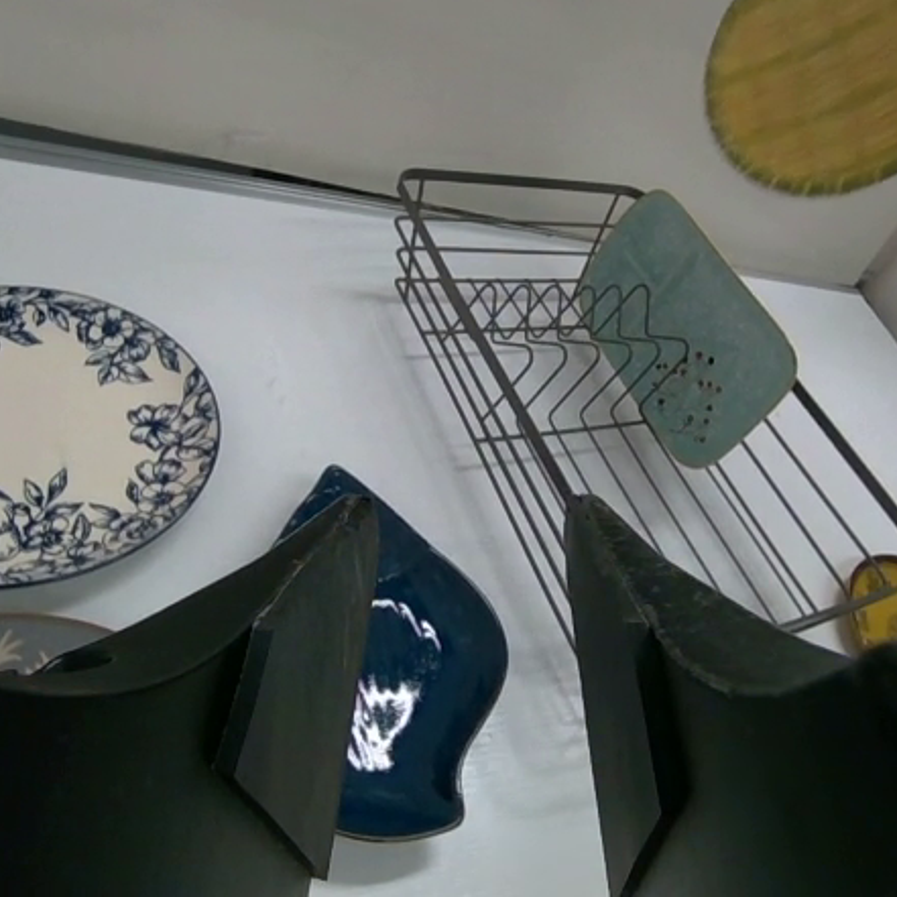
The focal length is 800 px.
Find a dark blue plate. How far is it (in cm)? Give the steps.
Position in the image: (432, 682)
Endpoints: (380, 499), (439, 832)
Apparent size = √((439 - 380)² + (832 - 499)²) = 338 px
Real size ≈ 18.7 cm
Distance = focal length × real size / apparent size = 800 × 18.7 / 338 = 44.3 cm
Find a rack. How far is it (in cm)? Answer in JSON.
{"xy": [773, 521], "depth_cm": 65.5}
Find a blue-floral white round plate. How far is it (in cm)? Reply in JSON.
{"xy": [29, 428], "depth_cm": 45.8}
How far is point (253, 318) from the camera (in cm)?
59.0
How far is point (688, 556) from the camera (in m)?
0.59
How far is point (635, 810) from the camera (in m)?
0.08
